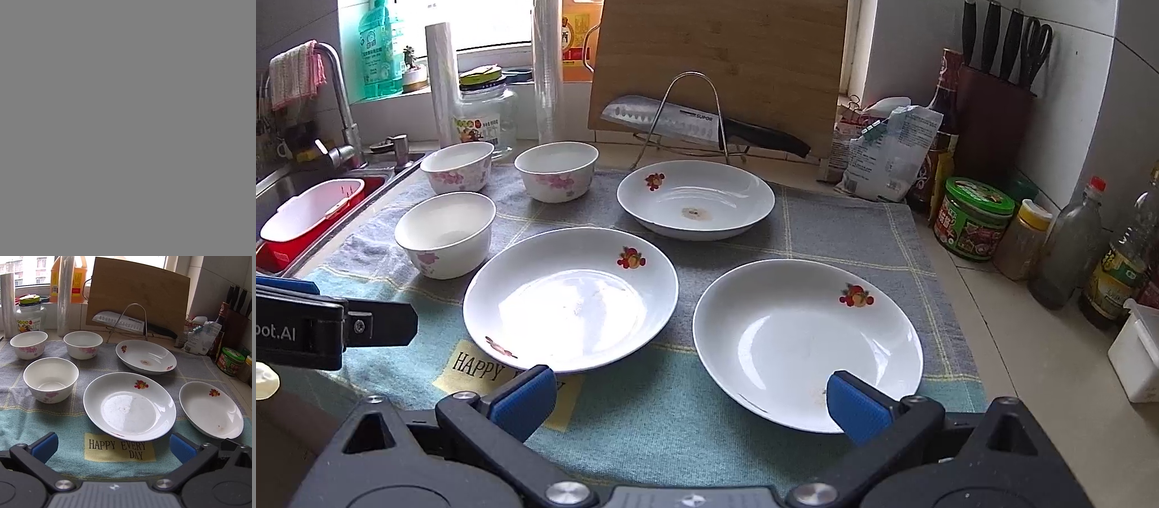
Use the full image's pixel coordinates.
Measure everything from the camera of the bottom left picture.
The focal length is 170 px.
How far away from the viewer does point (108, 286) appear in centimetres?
50.4

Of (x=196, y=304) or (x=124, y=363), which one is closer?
(x=124, y=363)

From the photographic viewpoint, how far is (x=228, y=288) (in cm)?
58.4

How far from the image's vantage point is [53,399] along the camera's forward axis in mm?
295

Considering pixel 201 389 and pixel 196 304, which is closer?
pixel 201 389

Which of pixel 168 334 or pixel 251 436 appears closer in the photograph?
pixel 251 436

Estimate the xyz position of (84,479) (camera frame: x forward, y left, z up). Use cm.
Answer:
(21.6, 5.9, -14.1)

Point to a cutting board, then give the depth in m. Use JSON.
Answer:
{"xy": [137, 294], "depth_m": 0.529}

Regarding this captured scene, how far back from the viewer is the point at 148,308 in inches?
21.75

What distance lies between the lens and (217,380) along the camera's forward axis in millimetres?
522

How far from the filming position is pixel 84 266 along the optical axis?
51.3cm

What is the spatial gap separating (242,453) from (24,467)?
0.385 feet

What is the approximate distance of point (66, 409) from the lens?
1.031ft

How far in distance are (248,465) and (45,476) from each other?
0.100 meters

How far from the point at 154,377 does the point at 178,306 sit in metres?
0.308

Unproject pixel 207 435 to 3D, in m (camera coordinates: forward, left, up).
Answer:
(0.301, -0.164, -0.104)

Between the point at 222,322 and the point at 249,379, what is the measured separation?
0.251 metres

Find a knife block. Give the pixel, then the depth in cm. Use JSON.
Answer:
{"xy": [238, 317], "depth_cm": 55.8}

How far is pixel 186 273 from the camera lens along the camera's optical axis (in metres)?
0.626
